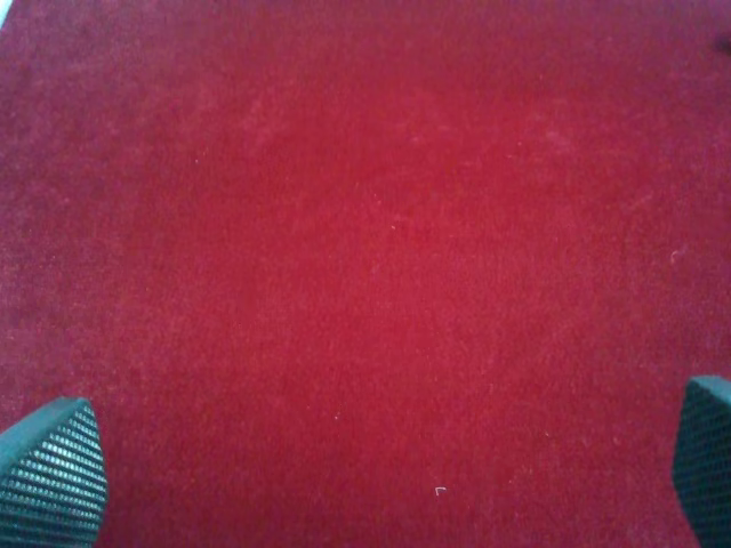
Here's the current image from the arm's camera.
The camera sees the point at column 278, row 25 at a depth of fifty-five centimetres.
Between the point at column 63, row 383 and the point at column 512, row 143, the more distant from the lens is the point at column 512, row 143.
The point at column 258, row 381 appears at a camera distance of thirty-eight centimetres.
The camera is separated from the point at column 454, row 121 by fifty centimetres.
The camera sees the point at column 310, row 242 at a depth of forty-four centimetres.
The camera is separated from the point at column 406, row 418 by thirty-seven centimetres.
